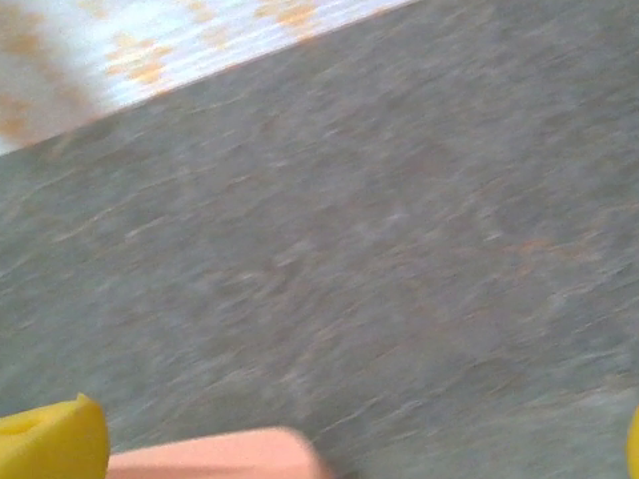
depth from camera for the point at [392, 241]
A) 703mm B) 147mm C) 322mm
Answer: C
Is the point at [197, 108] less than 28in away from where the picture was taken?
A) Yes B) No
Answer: A
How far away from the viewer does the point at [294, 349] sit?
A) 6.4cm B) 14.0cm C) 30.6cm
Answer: C
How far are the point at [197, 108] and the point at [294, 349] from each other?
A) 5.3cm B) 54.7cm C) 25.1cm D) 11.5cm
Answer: C
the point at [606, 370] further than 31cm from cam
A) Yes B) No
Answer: B
